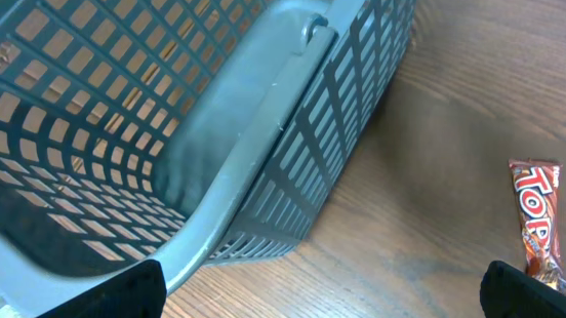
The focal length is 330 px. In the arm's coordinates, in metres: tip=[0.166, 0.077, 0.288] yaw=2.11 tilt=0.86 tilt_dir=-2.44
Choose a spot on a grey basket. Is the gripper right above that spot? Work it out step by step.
Grey basket: at (187, 87)
Spot straight below the gripper: (367, 294)
Offset right in the picture ≈ -0.226 m
Offset up in the picture ≈ 0.254 m
Picture right, in the arm's axes = (cos(yaw), sin(yaw)) = (cos(2.11), sin(2.11)) = (-0.513, 0.858)
Picture up, in the arm's axes = (-sin(yaw), cos(yaw)) = (-0.858, -0.513)
Move = offset right × picture right + offset up × picture up = -0.226 × (-0.513, 0.858) + 0.254 × (-0.858, -0.513) = (-0.102, -0.324) m
Target = tip + move = (0.166, 0.077) + (-0.102, -0.324) = (0.064, -0.247) m
Length of the move = √((-0.102)² + (-0.324)²) = 0.340 m
Lined up (within 0.02 m)? 0.340 ≥ 0.02, so no
